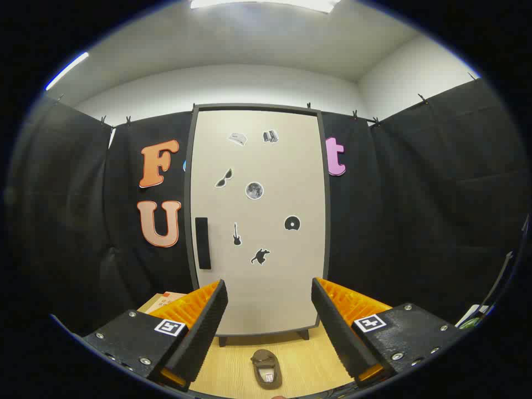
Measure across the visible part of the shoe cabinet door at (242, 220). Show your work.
Actual size ≈ 37.1 cm
Opposite edges: (184, 214), (328, 229)
Size in the image = √((328 - 184)² + (229 - 214)²) = 145 px
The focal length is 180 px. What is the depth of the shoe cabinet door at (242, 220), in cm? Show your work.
Distance = focal length · actual size / size in the image = 180 · 37.1 / 145 = 46.1 cm
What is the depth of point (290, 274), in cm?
45.3
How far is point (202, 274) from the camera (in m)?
0.418
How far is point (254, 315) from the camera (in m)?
0.442
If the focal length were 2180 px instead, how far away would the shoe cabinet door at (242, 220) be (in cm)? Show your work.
Distance = focal length · actual size / size in the image = 2180 · 37.1 / 145 = 557.8 cm
